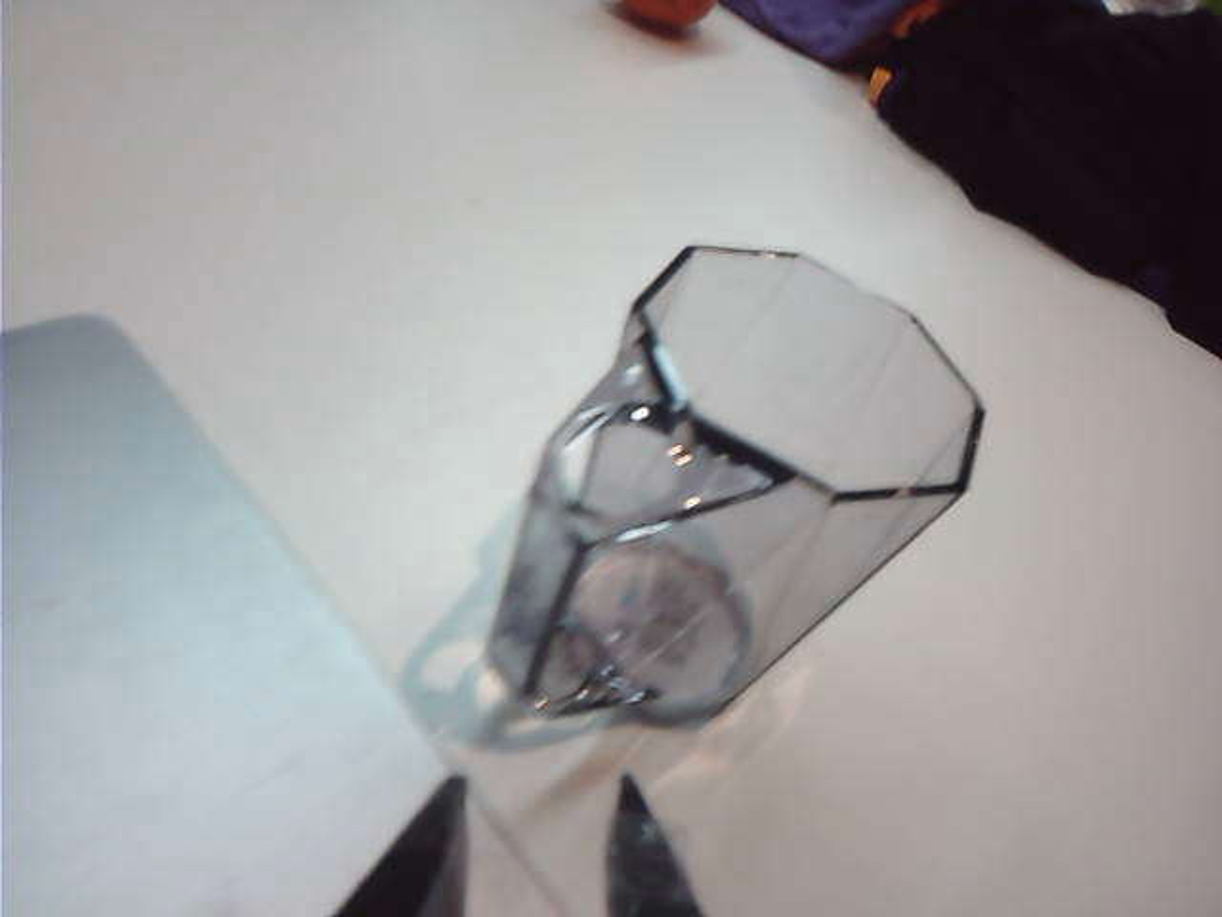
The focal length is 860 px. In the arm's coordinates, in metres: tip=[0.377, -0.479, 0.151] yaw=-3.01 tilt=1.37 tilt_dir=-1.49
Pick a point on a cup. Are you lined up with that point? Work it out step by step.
Cup: pixel (764, 480)
Where the gripper would land if lowered vertically: below the picture
Gap right in the picture ≈ 0.037 m
Gap up in the picture ≈ 0.072 m
Picture right, in the arm's axes = (cos(yaw), sin(yaw)) = (cos(-3.01), sin(-3.01)) = (-0.991, -0.131)
Picture up, in the arm's axes = (-sin(yaw), cos(yaw)) = (0.131, -0.991)
Move = gap right * picture right + gap up * picture up = 0.037 * (-0.991, -0.131) + 0.072 * (0.131, -0.991) = (-0.027, -0.076) m
Target = tip + move = (0.377, -0.479) + (-0.027, -0.076) = (0.350, -0.555) m
Length of the move = sqrt((-0.027)^2 + (-0.076)^2) = 0.081 m
Lined up (within 0.02 m)? 0.081 >= 0.02, so no
